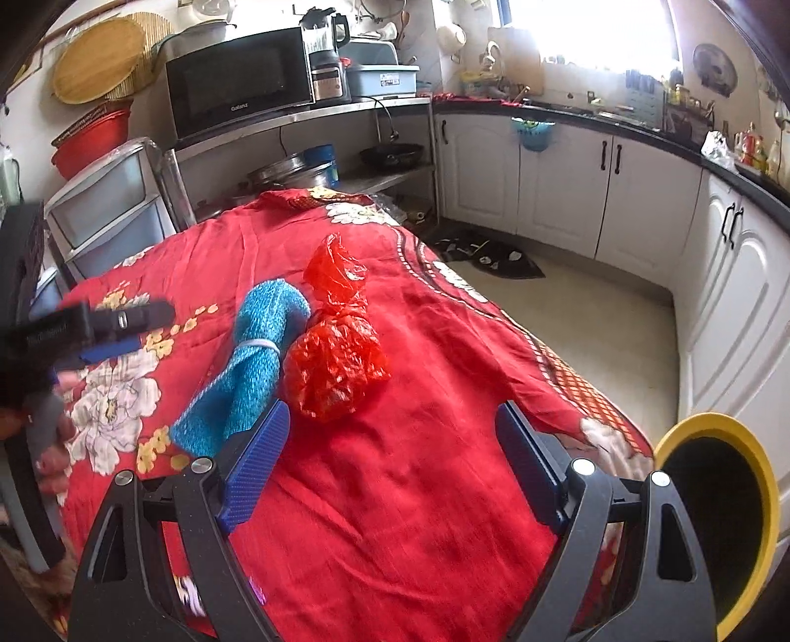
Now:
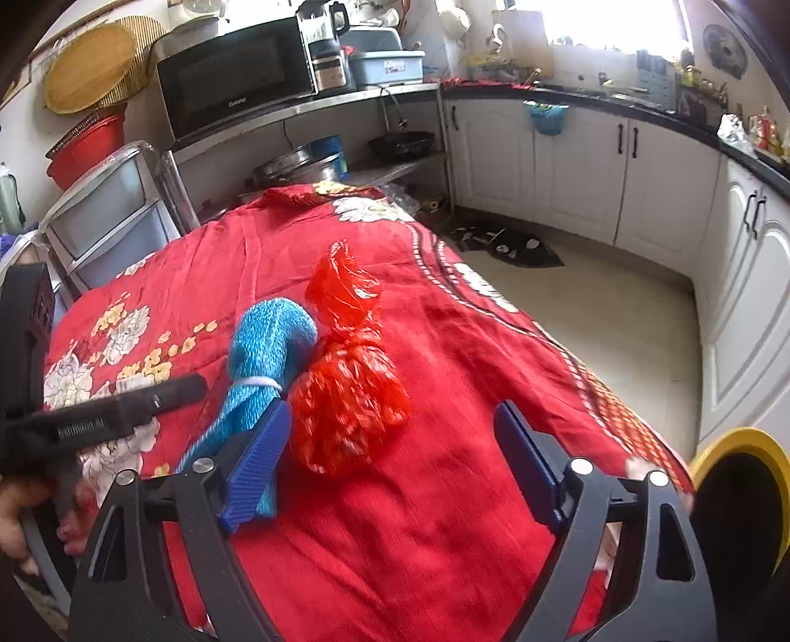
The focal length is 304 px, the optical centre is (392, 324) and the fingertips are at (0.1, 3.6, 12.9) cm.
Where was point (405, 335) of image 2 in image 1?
[386, 315]
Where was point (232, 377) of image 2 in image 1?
[237, 340]
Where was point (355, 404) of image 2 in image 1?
[344, 359]
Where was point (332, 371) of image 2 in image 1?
[326, 331]
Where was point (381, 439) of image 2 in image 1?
[364, 392]
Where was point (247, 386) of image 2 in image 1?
[251, 346]
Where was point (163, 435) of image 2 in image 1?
[163, 401]
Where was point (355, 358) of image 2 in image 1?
[344, 323]
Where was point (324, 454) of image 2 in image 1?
[315, 400]
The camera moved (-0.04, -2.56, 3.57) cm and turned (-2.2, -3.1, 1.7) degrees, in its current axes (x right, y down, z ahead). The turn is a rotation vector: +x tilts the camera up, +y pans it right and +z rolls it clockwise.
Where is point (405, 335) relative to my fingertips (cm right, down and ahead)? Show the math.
Match in image 1: (386, 315)
Lens distortion: small
Corrected for the turn = (386, 315) rotated by (2.2, 3.1, -1.7) degrees = (402, 303)
Disparity in y = 303 - 335 = -32 px
Pixels from centre = 303 - 324 = -21 px
Depth = (focal length * move down - pixels from centre * move ahead) / disparity = (304 * (-2.56) - (-21) * 3.57) / (-32) = (-778.24 - (-74.97)) / (-32) = -703.27 / (-32) = 22.0 cm
Right of the camera = (x - centre x) * depth / focal length = (405 - 392) * 22.0 / 304 = 0.9 cm
Down from the camera = (y - centre y) * depth / focal length = (335 - 324) * 22.0 / 304 = 0.8 cm
Offset = (right, down, depth) - fingertips = (0.9, 0.8, 22.0) - (0.1, 3.6, 12.9) = (0.8, -2.8, 9.1) cm
Is that point where the fingertips would close? no
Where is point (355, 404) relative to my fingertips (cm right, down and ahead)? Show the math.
Match in image 1: (344, 359)
Lens distortion: small
Corrected for the turn = (344, 359) rotated by (2.2, 3.1, -1.7) degrees = (362, 348)
Disparity in y = 348 - 404 = -56 px
Pixels from centre = 348 - 324 = 24 px
Depth = (focal length * move down - pixels from centre * move ahead) / disparity = (304 * (-2.56) - 24 * 3.57) / (-56) = (-778.24 - 85.68) / (-56) = -863.92 / (-56) = 15.4 cm
Right of the camera = (x - centre x) * depth / focal length = (355 - 392) * 15.4 / 304 = -1.9 cm
Down from the camera = (y - centre y) * depth / focal length = (404 - 324) * 15.4 / 304 = 4.1 cm
Offset = (right, down, depth) - fingertips = (-1.9, 4.1, 15.4) - (0.1, 3.6, 12.9) = (-2.0, 0.5, 2.5) cm
Is that point where the fingertips would close? no
